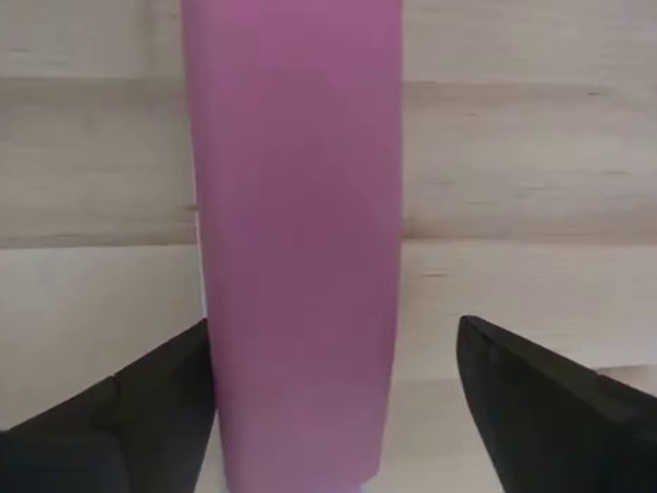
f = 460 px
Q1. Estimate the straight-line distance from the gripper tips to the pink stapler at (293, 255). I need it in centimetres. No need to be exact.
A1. 4

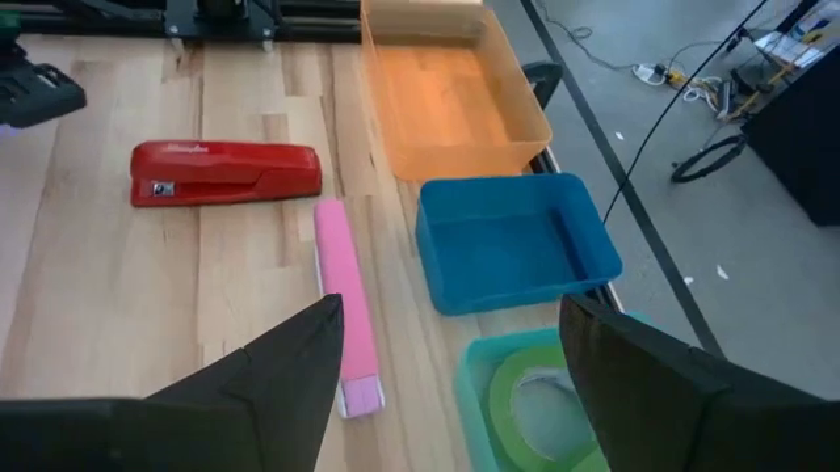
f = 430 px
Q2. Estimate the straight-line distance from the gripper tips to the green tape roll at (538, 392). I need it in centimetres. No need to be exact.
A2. 33

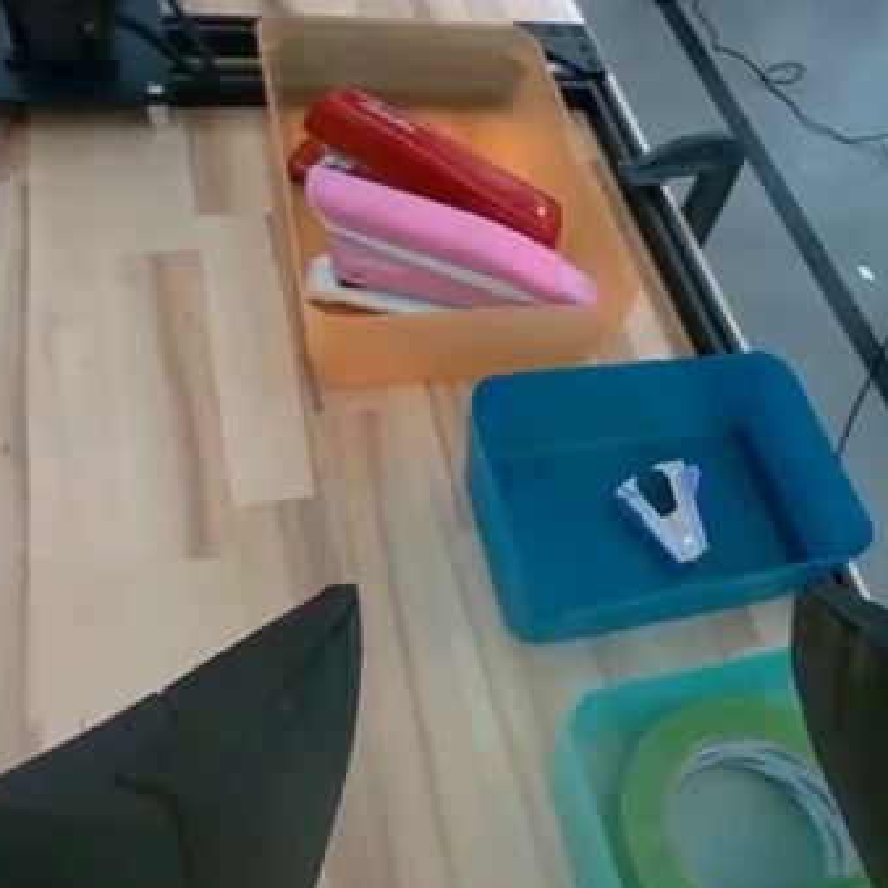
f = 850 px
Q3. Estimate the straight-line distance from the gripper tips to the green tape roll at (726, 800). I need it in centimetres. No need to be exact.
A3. 33

